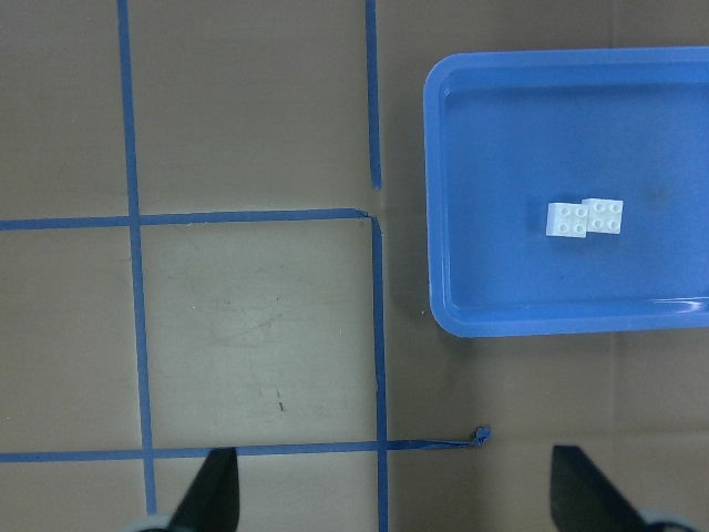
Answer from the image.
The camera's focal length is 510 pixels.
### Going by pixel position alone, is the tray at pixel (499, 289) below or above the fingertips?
The tray at pixel (499, 289) appears above the fingertips in the photo.

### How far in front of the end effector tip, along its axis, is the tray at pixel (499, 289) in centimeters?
36.2 centimetres along the approach axis.

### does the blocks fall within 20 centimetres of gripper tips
Nope

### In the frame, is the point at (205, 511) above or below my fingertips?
In the frame, the point at (205, 511) is below the fingertips.

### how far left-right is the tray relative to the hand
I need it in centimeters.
Probably 13.1 centimetres right.

